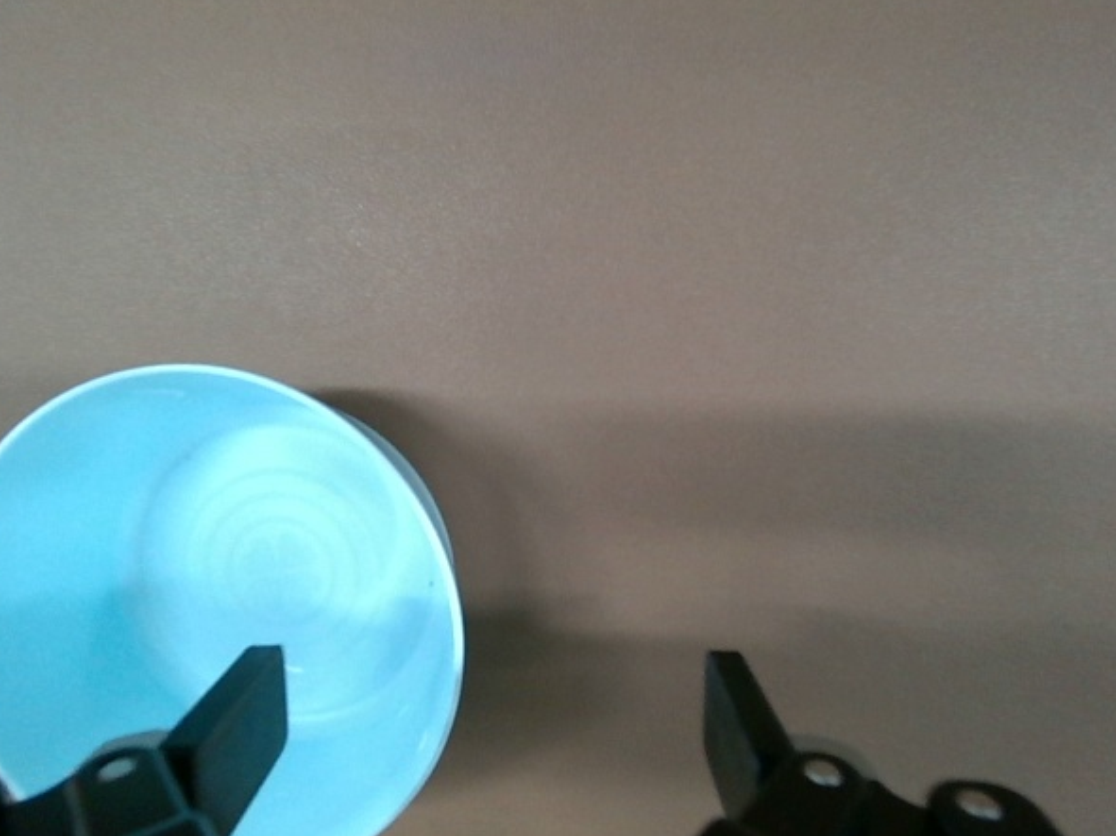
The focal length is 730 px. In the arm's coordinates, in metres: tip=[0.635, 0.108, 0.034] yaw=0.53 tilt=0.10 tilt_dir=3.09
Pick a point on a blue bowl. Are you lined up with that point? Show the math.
Blue bowl: pixel (170, 568)
Spot straight below the gripper: (522, 605)
Offset right in the picture ≈ -0.098 m
Offset up in the picture ≈ 0.012 m
Picture right, in the arm's axes = (cos(yaw), sin(yaw)) = (cos(0.53), sin(0.53)) = (0.863, 0.506)
Picture up, in the arm's axes = (-sin(yaw), cos(yaw)) = (-0.506, 0.863)
Move = offset right * picture right + offset up * picture up = -0.098 * (0.863, 0.506) + 0.012 * (-0.506, 0.863) = (-0.091, -0.039) m
Target = tip + move = (0.635, 0.108) + (-0.091, -0.039) = (0.544, 0.069) m
Length of the move = sqrt((-0.091)^2 + (-0.039)^2) = 0.099 m
Lined up (within 0.02 m)? 0.099 >= 0.02, so no
